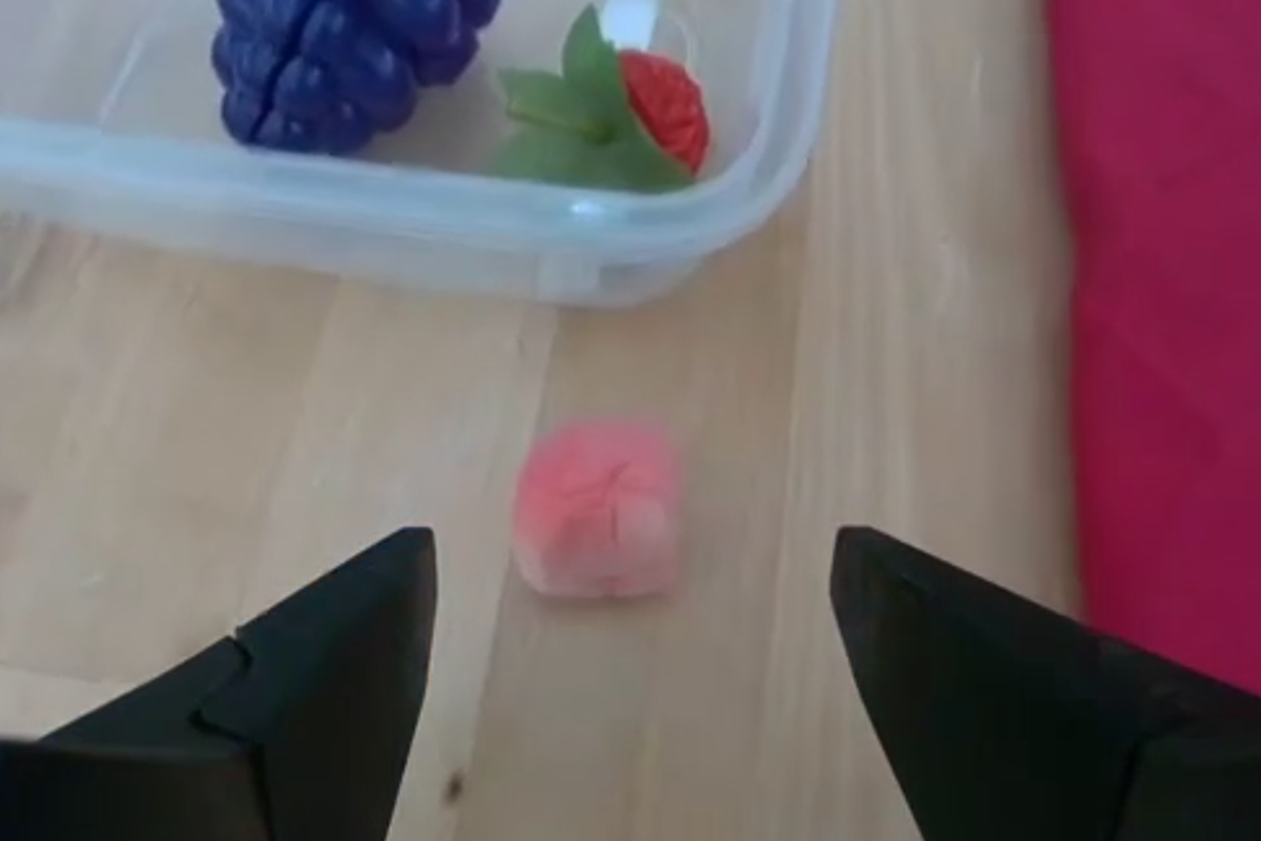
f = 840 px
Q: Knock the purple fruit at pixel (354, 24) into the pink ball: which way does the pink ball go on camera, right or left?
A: right
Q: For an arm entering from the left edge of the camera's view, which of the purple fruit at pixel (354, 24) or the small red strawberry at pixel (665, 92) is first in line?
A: the purple fruit
